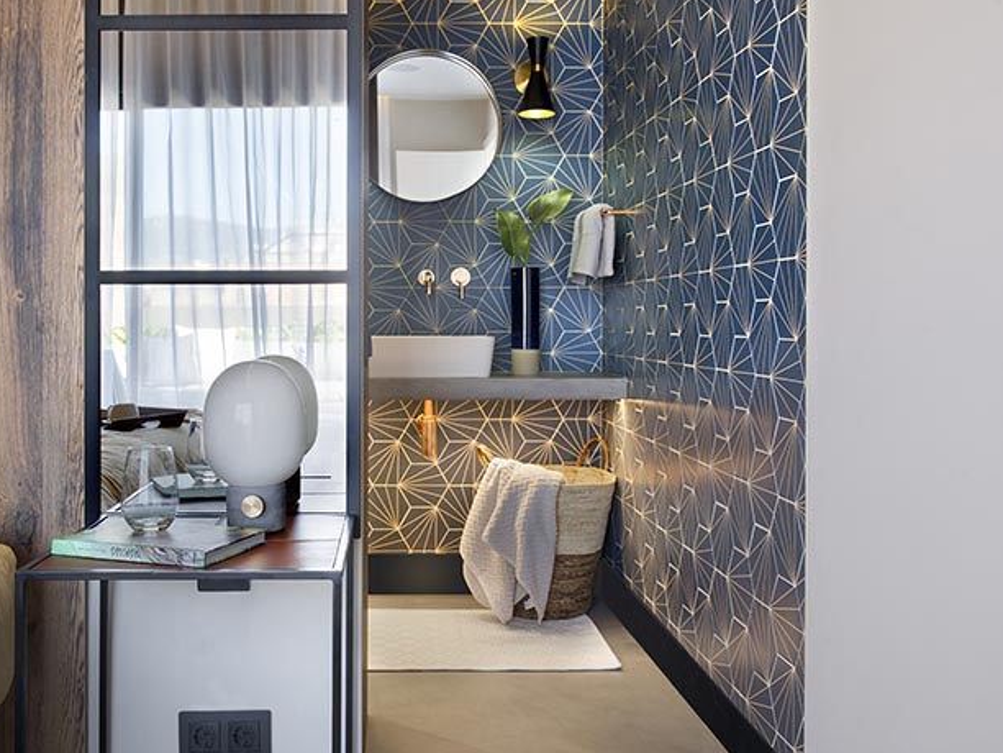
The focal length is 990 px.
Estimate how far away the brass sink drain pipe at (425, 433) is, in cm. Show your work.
Edge pixels: (427, 399), (429, 460)
Physical size: about 23.8 cm
Size in pixels = sqrt((429 - 427)^2 + (460 - 399)^2) = 61 px
Distance = focal length * physical size / size in pixels = 990 * 23.8 / 61 = 386.3 cm
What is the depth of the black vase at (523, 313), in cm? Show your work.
Edge pixels: (525, 266), (525, 349)
Physical size: about 32.5 cm
Size in pixels = 349 - 266 = 83 px
Distance = focal length * physical size / size in pixels = 990 * 32.5 / 83 = 387.7 cm
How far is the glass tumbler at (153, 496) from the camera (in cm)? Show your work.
Edge pixels: (155, 447), (146, 535)
Physical size: about 15.7 cm
Size in pixels = sqrt((155 - 146)^2 + (535 - 447)^2) = 88 px
Distance = focal length * physical size / size in pixels = 990 * 15.7 / 88 = 176.6 cm
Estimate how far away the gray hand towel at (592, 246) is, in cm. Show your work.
Edge pixels: (599, 203), (592, 279)
Physical size: about 28.5 cm
Size in pixels = sqrt((599 - 592)^2 + (279 - 203)^2) = 76 px
Distance = focal length * physical size / size in pixels = 990 * 28.5 / 76 = 371.2 cm
